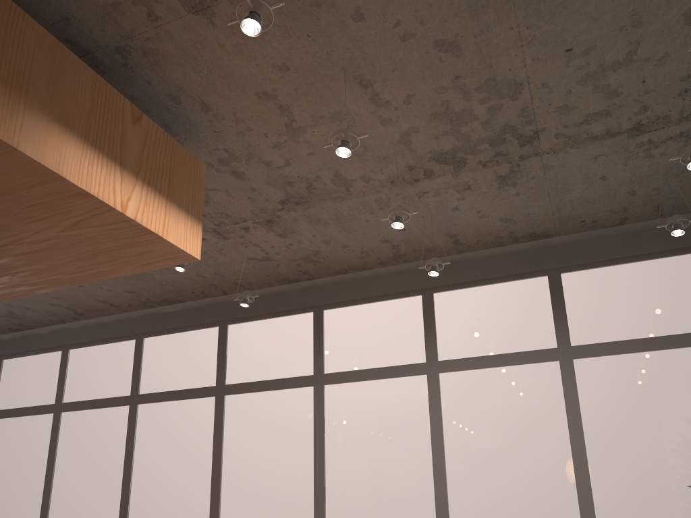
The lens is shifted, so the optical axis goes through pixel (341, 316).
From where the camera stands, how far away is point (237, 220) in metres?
4.40

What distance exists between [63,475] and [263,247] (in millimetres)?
3302

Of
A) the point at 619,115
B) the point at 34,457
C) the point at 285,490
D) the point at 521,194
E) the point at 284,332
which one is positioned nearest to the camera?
the point at 619,115

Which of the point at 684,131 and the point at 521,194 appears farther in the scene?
the point at 521,194

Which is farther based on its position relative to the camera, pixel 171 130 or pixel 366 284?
pixel 366 284

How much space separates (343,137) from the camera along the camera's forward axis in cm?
276

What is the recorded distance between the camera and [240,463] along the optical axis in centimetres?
529

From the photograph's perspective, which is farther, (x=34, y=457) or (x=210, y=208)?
(x=34, y=457)

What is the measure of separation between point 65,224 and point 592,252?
12.0 feet

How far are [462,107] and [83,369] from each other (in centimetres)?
494

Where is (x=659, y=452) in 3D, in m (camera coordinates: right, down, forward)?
(2.16, 0.92, 4.05)

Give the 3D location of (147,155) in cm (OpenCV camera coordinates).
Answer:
(-93, -78, 287)

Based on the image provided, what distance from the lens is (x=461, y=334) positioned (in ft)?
15.8

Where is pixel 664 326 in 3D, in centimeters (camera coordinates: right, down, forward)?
(231, 7, 426)

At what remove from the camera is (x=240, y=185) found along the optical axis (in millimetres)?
3934

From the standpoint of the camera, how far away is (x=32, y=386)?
6583mm

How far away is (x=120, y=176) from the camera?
105 inches

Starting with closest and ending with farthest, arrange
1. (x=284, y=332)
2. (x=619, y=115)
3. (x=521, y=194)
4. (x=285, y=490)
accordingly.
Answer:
(x=619, y=115) < (x=521, y=194) < (x=285, y=490) < (x=284, y=332)

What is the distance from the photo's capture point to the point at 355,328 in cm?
522

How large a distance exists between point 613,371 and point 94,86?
3.76 metres

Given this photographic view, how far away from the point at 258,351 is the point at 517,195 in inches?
107

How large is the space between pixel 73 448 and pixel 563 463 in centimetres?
472

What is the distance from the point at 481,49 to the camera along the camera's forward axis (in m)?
2.80
